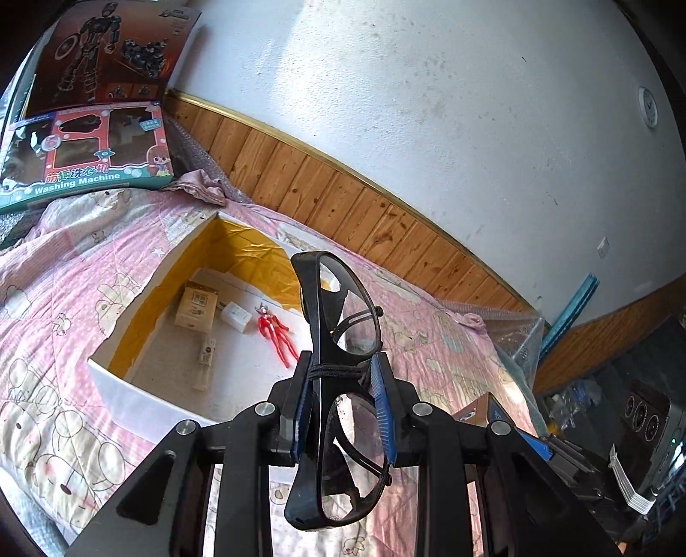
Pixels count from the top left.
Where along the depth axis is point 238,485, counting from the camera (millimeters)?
It's roughly 46mm from the lens.
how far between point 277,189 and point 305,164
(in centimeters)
About 10.9cm.
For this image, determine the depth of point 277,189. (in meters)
Point 277,189 sits about 0.702m away.
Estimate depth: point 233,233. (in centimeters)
It's roughly 38.5cm from the lens.
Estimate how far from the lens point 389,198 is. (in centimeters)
Its depth is about 72.5cm.
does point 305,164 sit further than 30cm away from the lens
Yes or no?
yes
